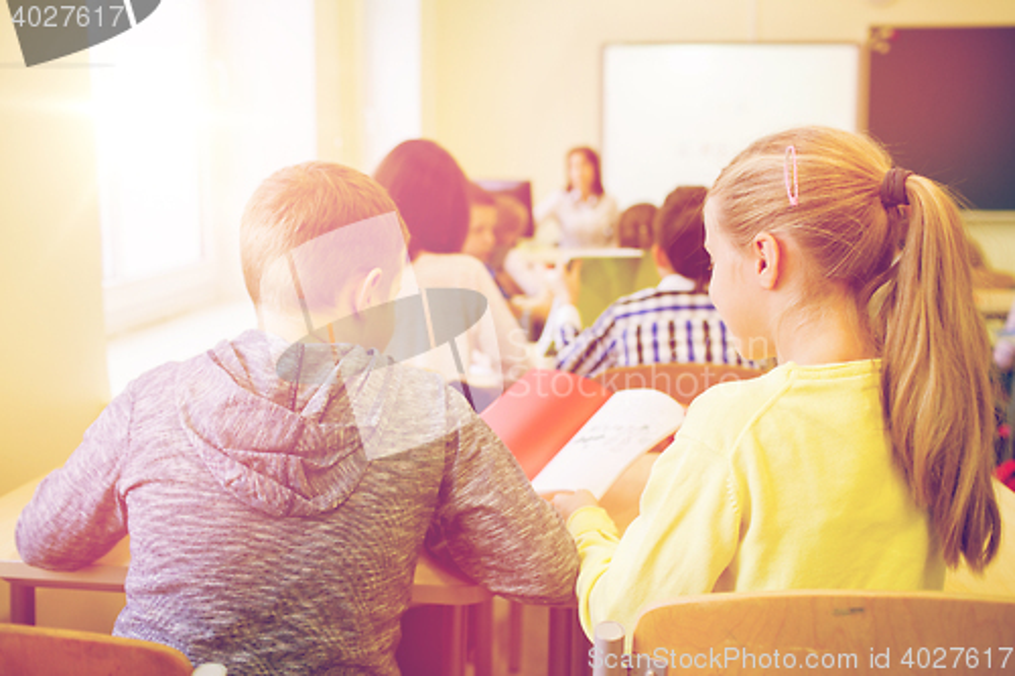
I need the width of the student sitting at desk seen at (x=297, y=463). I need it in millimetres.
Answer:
435mm
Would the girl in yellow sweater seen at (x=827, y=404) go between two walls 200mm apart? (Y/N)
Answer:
N
